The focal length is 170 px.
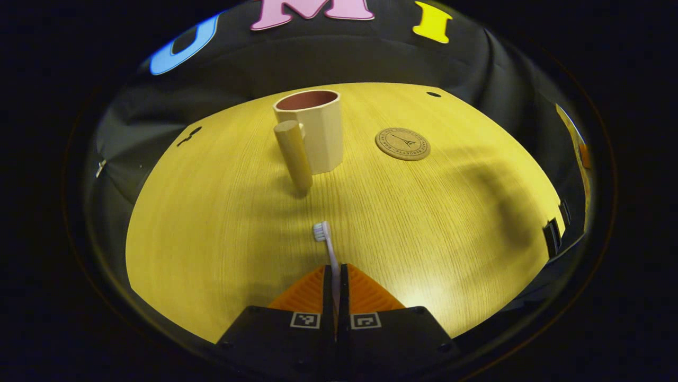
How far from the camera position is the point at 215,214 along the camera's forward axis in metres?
0.188

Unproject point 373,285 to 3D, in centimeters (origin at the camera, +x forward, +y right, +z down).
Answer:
(10.2, 2.5, 7.2)

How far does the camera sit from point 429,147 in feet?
0.783

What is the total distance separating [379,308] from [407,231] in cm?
10.5

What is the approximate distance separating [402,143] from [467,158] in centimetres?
12.4

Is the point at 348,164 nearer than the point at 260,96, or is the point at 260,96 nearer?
the point at 348,164

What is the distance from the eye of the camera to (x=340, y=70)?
41.7cm

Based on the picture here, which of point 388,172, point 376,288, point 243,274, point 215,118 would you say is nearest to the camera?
point 376,288

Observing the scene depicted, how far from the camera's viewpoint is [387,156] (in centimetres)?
22.9

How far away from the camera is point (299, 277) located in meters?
0.141

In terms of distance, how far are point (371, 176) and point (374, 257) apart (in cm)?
11.1

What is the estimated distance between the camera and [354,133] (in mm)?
268

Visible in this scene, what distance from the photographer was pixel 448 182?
19.5 cm

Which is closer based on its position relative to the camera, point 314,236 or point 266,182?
point 314,236

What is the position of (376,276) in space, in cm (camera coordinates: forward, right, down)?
(13.7, 3.6, 8.4)

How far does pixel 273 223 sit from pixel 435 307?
20.0 centimetres

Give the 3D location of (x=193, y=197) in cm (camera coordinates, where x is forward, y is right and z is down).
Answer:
(20.9, -24.2, 0.4)

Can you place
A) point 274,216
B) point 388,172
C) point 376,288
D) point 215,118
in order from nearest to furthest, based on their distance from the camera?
point 376,288, point 274,216, point 388,172, point 215,118

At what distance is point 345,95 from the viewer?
388 millimetres

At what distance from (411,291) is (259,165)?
26.9 centimetres

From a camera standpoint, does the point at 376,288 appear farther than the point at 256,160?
No

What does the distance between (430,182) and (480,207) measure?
0.084m

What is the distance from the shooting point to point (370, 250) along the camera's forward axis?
15.3 centimetres
